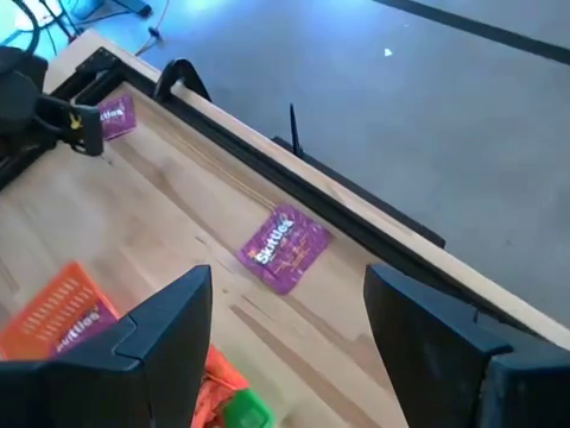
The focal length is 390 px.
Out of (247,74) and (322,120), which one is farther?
(247,74)

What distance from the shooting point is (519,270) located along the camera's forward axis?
3.956 ft

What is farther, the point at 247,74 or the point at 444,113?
the point at 247,74

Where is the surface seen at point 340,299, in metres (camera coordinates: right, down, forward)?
(0.055, 0.085, 0.390)

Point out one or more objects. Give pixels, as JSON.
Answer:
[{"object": "purple candy packet", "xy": [86, 327]}]

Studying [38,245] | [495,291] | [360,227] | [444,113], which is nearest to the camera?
[495,291]

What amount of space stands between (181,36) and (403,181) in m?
1.443

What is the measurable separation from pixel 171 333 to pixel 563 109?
1734 mm

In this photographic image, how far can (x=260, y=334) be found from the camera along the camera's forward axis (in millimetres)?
388

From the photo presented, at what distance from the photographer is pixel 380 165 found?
4.790 ft

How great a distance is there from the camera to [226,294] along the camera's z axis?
41.4 cm

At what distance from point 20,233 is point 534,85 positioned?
171.1 centimetres

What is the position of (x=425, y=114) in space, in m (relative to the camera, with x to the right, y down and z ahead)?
(0.540, -0.382, 1.525)

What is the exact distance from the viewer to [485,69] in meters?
1.575

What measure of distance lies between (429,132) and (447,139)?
6.9 cm

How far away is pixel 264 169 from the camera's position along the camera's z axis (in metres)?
0.469

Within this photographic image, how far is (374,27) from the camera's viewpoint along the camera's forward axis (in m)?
1.797

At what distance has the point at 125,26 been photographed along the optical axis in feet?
7.177
